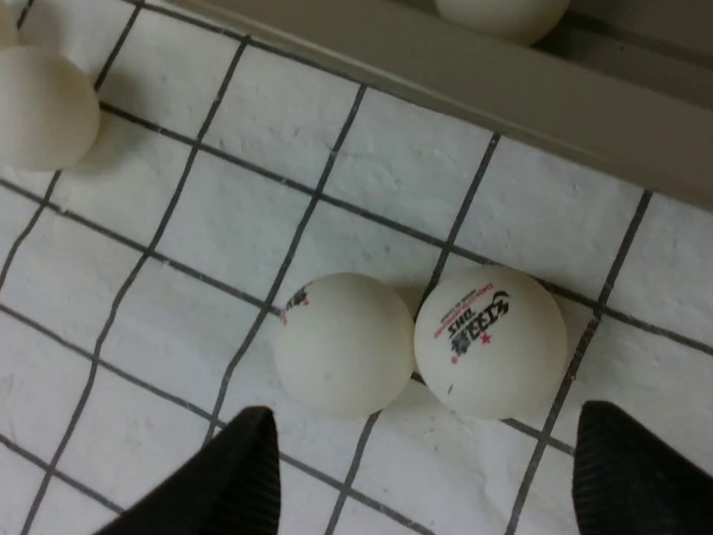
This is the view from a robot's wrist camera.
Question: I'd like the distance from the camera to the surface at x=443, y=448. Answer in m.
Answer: approximately 0.20 m

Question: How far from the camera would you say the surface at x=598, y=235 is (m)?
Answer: approximately 0.19 m

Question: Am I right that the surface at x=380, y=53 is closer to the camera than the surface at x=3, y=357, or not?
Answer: yes

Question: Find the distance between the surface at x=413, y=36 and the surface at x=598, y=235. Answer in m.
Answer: approximately 0.10 m

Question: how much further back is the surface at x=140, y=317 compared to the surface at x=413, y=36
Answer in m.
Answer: approximately 0.11 m

